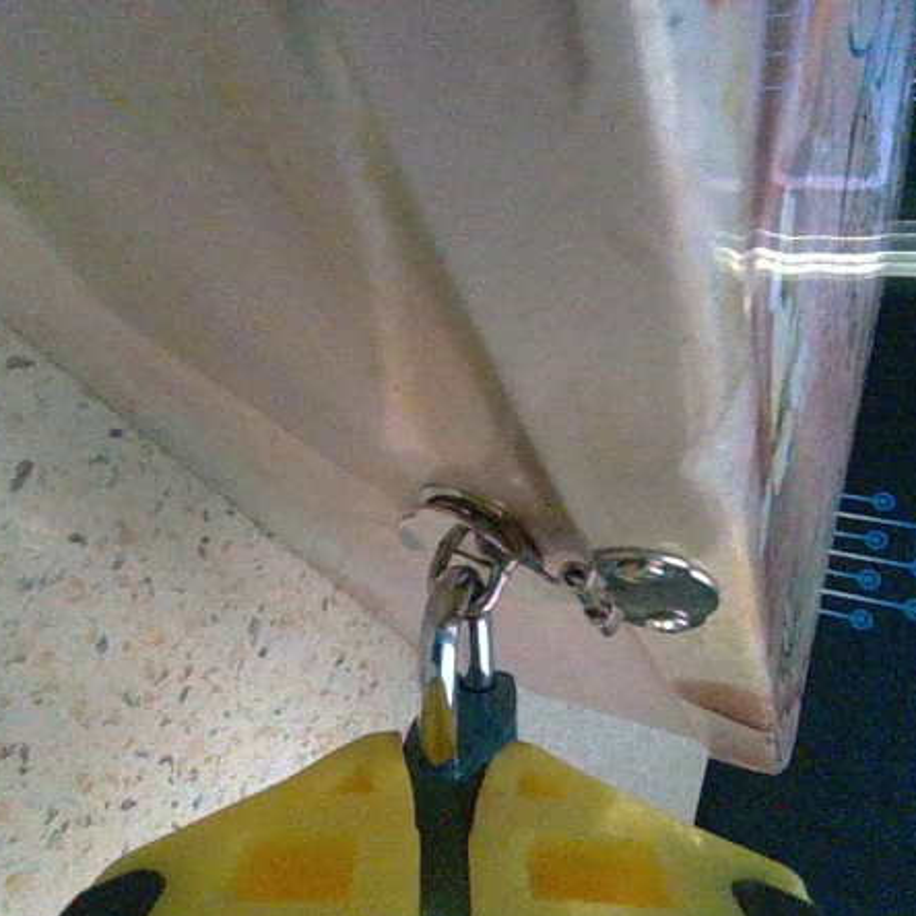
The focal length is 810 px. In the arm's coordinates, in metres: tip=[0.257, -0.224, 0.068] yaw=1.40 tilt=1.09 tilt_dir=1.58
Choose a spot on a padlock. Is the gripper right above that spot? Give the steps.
Padlock: at (446, 795)
Going straight down, the gripper lands at: (108, 666)
Offset right in the picture ≈ -0.008 m, after correcting for the viewing angle (in raw pixels, the point is right of the landing spot)
Offset up in the picture ≈ 0.006 m, after correcting for the viewing angle (in raw pixels, the point is below the landing spot)
Picture right, in the arm's axes = (cos(yaw), sin(yaw)) = (cos(1.40), sin(1.40)) = (0.170, 0.985)
Picture up, in the arm's axes = (-sin(yaw), cos(yaw)) = (-0.985, 0.170)
Move = offset right × picture right + offset up × picture up = -0.008 × (0.170, 0.985) + 0.006 × (-0.985, 0.170) = (-0.007, -0.007) m
Target = tip + move = (0.257, -0.224) + (-0.007, -0.007) = (0.250, -0.231) m
Distance to move = √((-0.007)² + (-0.007)²) = 0.010 m
Lined up (within 0.02 m)? 0.010 < 0.02, so yes
